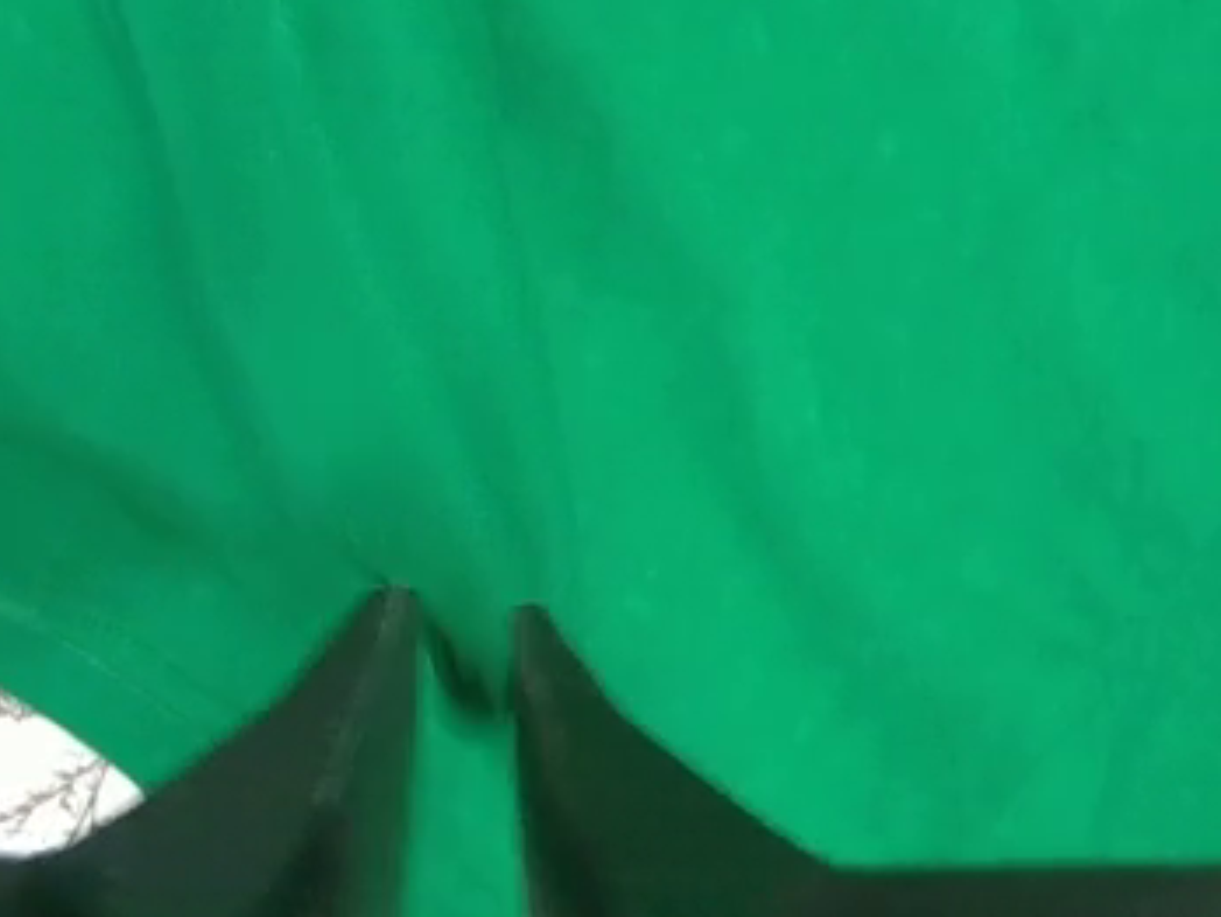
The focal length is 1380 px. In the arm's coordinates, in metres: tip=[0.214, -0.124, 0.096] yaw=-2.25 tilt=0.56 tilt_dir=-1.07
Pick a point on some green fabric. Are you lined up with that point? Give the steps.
Green fabric: pixel (879, 162)
Going straight down, the gripper lands at: (349, 406)
Gap right in the picture ≈ 0.090 m
Gap up in the picture ≈ 0.035 m
Picture right, in the arm's axes = (cos(yaw), sin(yaw)) = (cos(-2.25), sin(-2.25)) = (-0.628, -0.778)
Picture up, in the arm's axes = (-sin(yaw), cos(yaw)) = (0.778, -0.628)
Move = gap right × picture right + gap up × picture up = 0.090 × (-0.628, -0.778) + 0.035 × (0.778, -0.628) = (-0.029, -0.092) m
Goal = tip + move = (0.214, -0.124) + (-0.029, -0.092) = (0.185, -0.216) m
Distance to move = √((-0.029)² + (-0.092)²) = 0.096 m
Lined up (within 0.02 m)? 0.096 ≥ 0.02, so no
